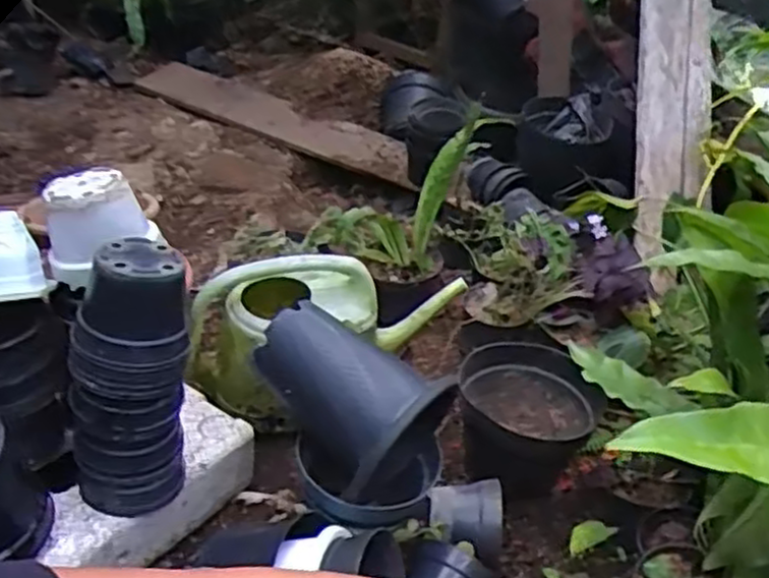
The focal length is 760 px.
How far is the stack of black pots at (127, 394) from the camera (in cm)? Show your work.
Opposite edges: (127, 238), (127, 516)
Actual size ~ 33.0 cm
Apparent size = 516 - 238 = 278 px
Depth = focal length * actual size / apparent size = 760 * 33.0 / 278 = 90.2 cm
